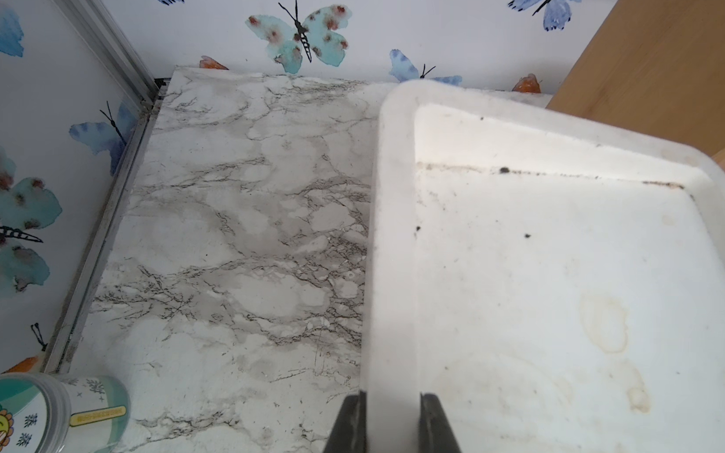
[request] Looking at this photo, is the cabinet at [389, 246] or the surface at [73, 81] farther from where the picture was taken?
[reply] surface at [73, 81]
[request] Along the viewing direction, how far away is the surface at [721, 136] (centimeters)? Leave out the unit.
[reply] 16.5
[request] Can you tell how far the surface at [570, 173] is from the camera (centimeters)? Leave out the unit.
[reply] 14.5
